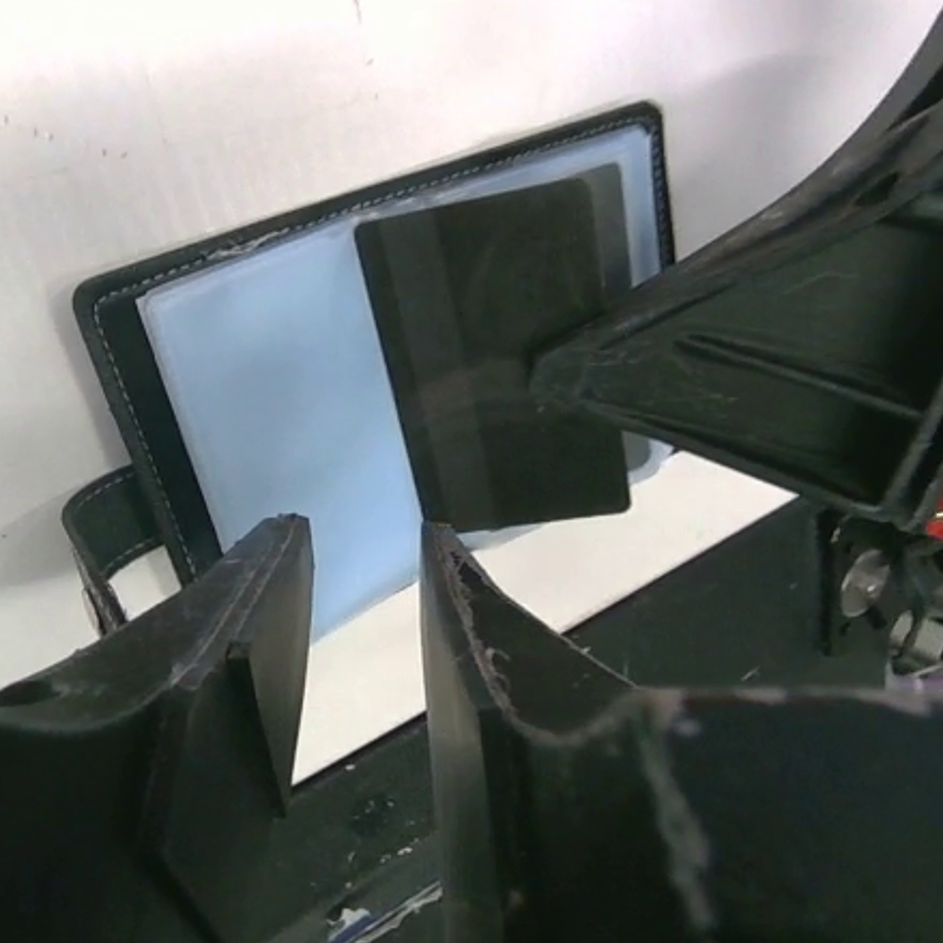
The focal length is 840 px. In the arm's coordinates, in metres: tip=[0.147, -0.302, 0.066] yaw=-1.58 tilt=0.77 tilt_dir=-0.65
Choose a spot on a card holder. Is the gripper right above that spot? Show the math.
Card holder: pixel (245, 346)
Going straight down, the gripper lands at: (253, 449)
Offset right in the image: about 0.000 m
Offset up in the image: about 0.024 m
Image right, in the arm's axes = (cos(yaw), sin(yaw)) = (cos(-1.58), sin(-1.58)) = (-0.009, -1.000)
Image up, in the arm's axes = (-sin(yaw), cos(yaw)) = (1.000, -0.009)
Move = offset right * image right + offset up * image up = 0.000 * (-0.009, -1.000) + 0.024 * (1.000, -0.009) = (0.024, 0.000) m
Goal = tip + move = (0.147, -0.302) + (0.024, 0.000) = (0.171, -0.302) m
Length of the move = sqrt(0.024^2 + 0.000^2) = 0.024 m
Lined up (within 0.02 m)? 0.024 >= 0.02, so no
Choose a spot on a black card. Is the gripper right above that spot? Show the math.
Black card: pixel (475, 282)
Going straight down, the gripper lands at: (253, 449)
Offset right in the image: about 0.054 m
Offset up in the image: about 0.036 m
Image right, in the arm's axes = (cos(yaw), sin(yaw)) = (cos(-1.58), sin(-1.58)) = (-0.009, -1.000)
Image up, in the arm's axes = (-sin(yaw), cos(yaw)) = (1.000, -0.009)
Move = offset right * image right + offset up * image up = 0.054 * (-0.009, -1.000) + 0.036 * (1.000, -0.009) = (0.036, -0.054) m
Goal = tip + move = (0.147, -0.302) + (0.036, -0.054) = (0.183, -0.356) m
Length of the move = sqrt(0.036^2 + (-0.054)^2) = 0.065 m
Lined up (within 0.02 m)? 0.065 >= 0.02, so no
